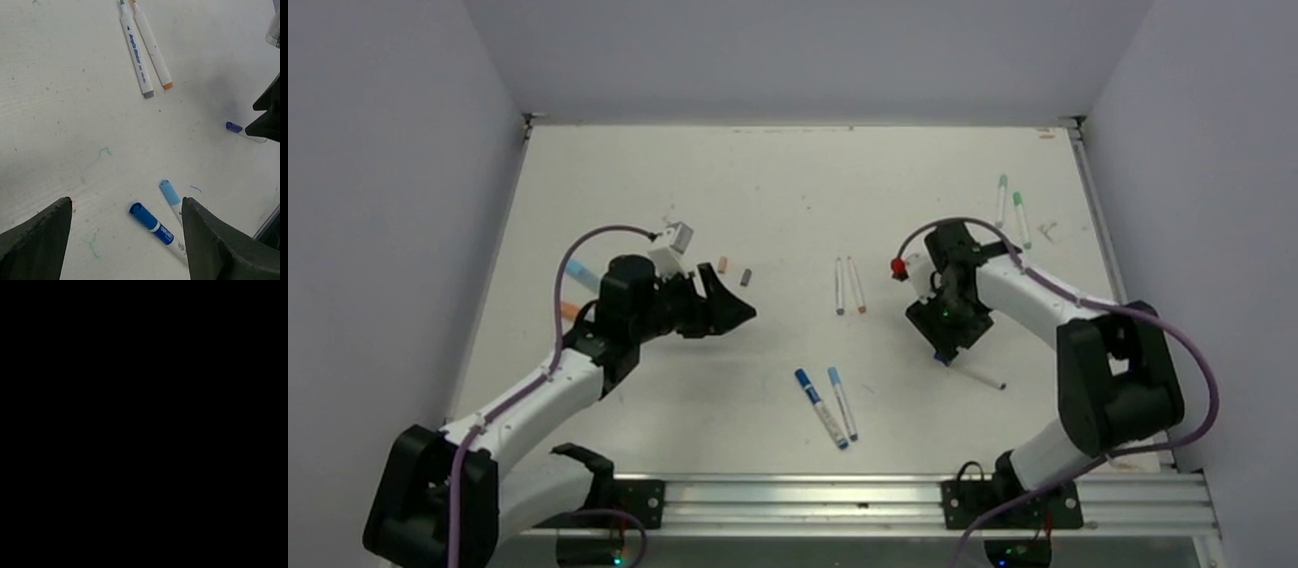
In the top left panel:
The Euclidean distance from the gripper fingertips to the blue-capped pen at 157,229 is 16.4 cm.
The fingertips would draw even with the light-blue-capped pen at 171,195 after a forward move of 10.2 cm.
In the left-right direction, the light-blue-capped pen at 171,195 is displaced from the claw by 4.2 cm to the right.
